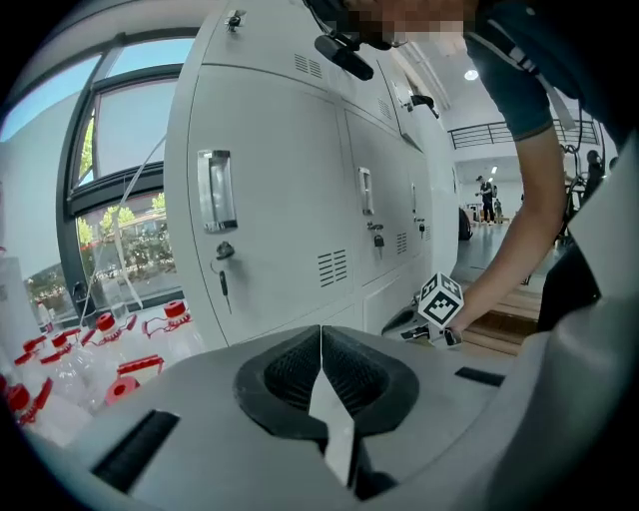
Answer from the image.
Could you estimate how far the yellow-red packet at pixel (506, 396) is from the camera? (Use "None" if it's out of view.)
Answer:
None
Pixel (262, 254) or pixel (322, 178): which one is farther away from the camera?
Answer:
Pixel (322, 178) is the farther one.
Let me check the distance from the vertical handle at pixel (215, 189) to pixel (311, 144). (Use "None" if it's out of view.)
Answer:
That's roughly 17.5 cm.
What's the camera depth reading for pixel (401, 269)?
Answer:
Estimated at 48.4 cm.
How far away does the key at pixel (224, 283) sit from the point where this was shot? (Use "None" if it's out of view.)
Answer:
Maybe 15.0 cm.
